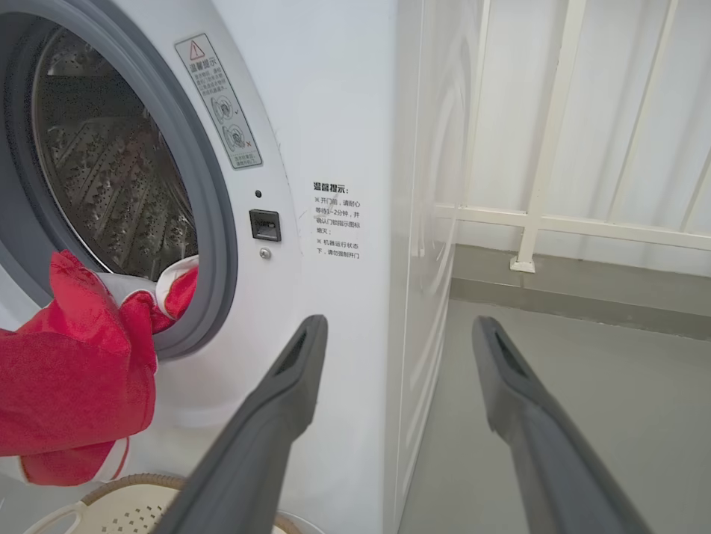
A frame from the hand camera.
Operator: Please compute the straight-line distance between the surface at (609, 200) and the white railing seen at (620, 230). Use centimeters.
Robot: About 10.1 cm.
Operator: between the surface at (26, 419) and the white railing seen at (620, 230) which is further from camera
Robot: The white railing seen at (620, 230).
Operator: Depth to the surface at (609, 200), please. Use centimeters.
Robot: About 104.0 cm.
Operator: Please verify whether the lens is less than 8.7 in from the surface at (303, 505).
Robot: No.
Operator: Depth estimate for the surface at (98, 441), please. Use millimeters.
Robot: About 282 mm.
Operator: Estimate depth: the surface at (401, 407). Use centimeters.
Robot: About 33.7 cm.
